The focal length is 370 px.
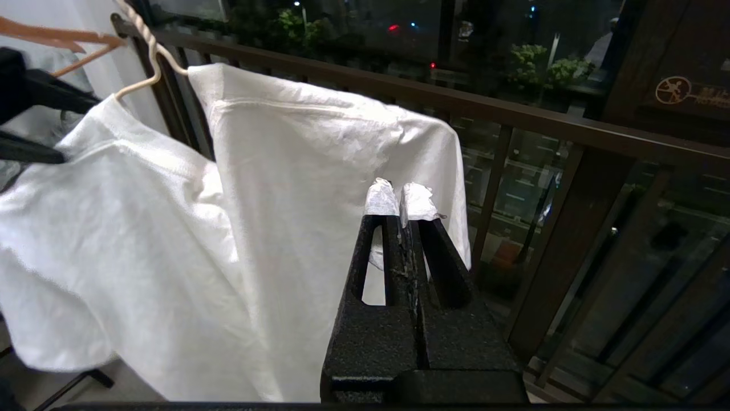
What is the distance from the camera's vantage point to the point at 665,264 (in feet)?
2.128

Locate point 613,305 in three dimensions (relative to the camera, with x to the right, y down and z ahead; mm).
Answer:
(513, 203, 754)

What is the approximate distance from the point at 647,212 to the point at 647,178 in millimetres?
67

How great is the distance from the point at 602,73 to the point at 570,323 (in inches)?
21.53

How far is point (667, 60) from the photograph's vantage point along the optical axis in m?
0.467

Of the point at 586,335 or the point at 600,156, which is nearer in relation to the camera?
the point at 600,156

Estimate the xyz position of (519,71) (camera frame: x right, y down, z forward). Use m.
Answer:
(0.254, -0.222, 0.605)

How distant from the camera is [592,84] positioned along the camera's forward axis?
54.8 cm

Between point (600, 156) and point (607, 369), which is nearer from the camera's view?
point (600, 156)

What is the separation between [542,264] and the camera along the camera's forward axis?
31.08 inches

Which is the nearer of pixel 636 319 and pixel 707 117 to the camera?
pixel 707 117

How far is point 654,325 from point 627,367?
0.147 metres

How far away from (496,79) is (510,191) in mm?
241

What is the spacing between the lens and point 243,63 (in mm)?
894

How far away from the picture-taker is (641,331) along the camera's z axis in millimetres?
750

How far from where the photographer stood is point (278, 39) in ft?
2.867

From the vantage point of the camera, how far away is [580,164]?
62.7cm

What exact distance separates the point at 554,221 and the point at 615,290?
191 mm

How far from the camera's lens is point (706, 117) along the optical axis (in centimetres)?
47.1

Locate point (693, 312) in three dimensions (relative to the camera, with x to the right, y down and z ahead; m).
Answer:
(0.596, 0.192, 0.662)

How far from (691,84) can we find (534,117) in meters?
0.187
